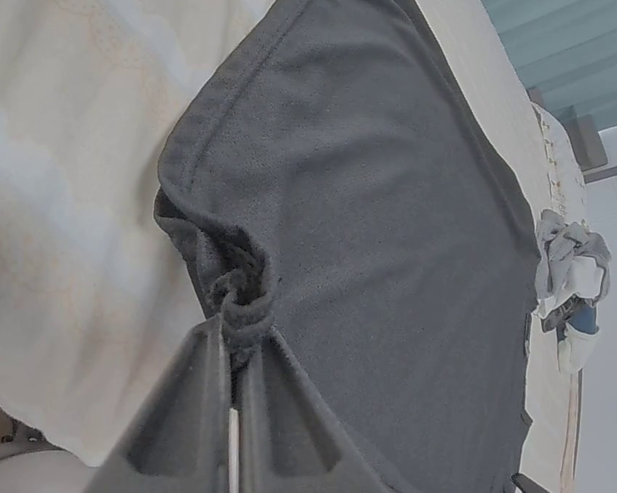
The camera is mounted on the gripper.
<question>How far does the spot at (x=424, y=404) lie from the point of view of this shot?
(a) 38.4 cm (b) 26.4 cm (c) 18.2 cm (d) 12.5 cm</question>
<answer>b</answer>
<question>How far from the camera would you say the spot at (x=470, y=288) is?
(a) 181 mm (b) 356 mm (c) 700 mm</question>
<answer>b</answer>
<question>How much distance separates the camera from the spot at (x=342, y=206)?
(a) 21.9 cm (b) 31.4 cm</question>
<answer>a</answer>
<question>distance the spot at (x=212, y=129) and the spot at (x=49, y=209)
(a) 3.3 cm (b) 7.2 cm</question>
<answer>b</answer>
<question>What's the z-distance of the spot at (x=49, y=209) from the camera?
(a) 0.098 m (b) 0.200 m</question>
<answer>a</answer>
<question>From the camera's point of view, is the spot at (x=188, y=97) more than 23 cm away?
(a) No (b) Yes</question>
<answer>a</answer>
